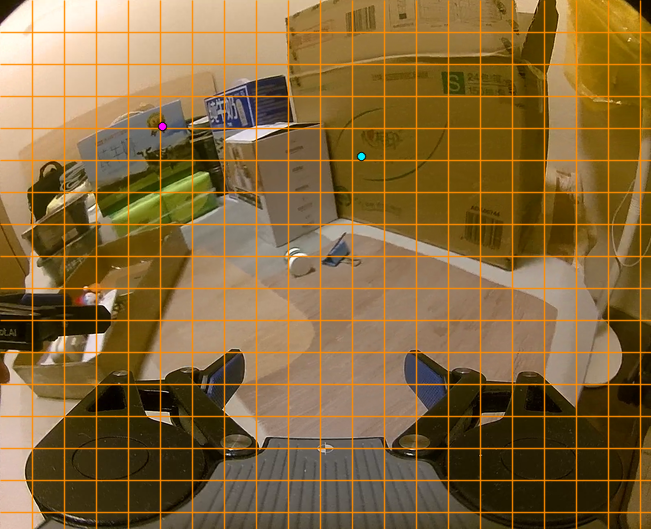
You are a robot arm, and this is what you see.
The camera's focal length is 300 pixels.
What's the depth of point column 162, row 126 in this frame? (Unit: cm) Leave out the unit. 57.3
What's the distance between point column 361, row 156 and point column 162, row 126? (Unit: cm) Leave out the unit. 48.7
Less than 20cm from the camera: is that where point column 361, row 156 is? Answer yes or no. No
